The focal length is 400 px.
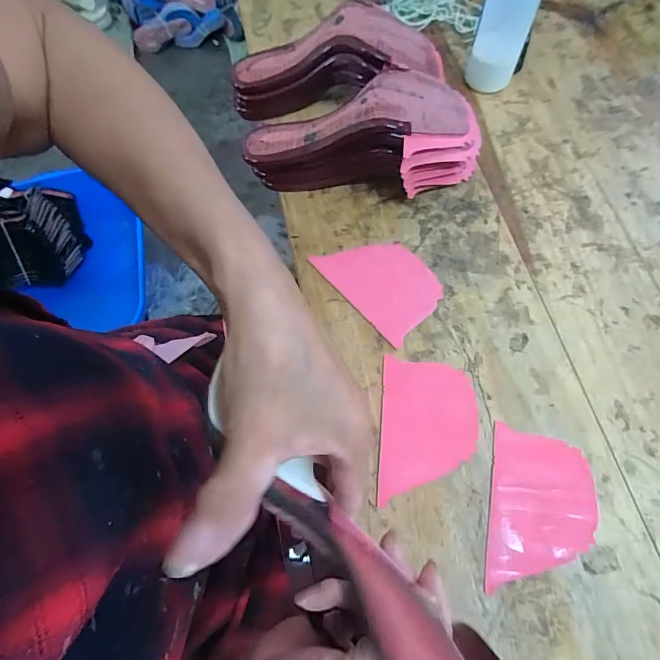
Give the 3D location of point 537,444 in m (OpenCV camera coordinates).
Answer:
(0.189, 0.104, 0.359)

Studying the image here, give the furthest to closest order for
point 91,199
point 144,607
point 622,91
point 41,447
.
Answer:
point 91,199
point 622,91
point 144,607
point 41,447

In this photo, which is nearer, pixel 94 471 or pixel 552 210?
pixel 94 471

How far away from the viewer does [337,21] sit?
0.43 m

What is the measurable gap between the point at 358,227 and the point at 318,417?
30.9 cm

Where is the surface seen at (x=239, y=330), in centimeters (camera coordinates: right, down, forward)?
(-4.0, 0.0, 18.0)

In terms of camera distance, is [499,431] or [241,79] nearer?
[499,431]

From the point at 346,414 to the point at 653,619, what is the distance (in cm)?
33.8

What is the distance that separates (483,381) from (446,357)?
42 mm

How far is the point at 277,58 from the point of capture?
465mm

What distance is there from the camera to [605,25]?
54.7 centimetres

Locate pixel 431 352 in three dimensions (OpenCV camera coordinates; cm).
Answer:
(10.1, 2.3, 39.4)

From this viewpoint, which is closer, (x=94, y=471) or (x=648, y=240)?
(x=94, y=471)

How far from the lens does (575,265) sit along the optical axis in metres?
0.42

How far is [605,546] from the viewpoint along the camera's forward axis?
0.33 meters

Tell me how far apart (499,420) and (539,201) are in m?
0.26

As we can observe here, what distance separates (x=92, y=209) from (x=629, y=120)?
130.6 centimetres

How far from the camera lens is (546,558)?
0.33 m

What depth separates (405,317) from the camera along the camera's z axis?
404 millimetres

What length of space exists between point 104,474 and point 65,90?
0.21 metres

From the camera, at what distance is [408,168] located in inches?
15.68

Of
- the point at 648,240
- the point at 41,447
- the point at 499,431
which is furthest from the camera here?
the point at 648,240

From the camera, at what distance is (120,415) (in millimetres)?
211
